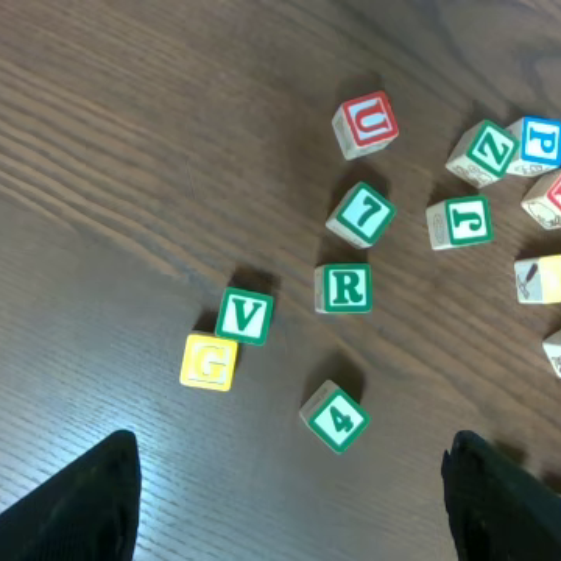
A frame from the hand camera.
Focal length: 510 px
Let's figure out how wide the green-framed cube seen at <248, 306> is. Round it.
0.03 meters
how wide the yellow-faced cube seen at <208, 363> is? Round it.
0.03 meters
